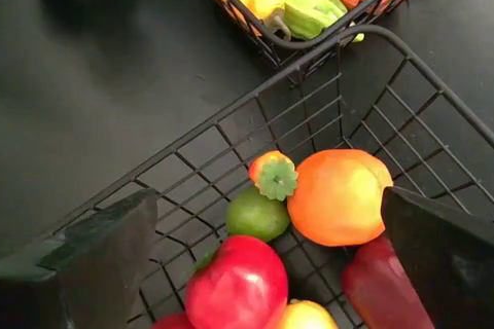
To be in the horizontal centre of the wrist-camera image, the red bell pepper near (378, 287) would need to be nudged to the left.
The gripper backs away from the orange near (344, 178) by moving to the left.
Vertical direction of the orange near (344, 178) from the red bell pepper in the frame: up
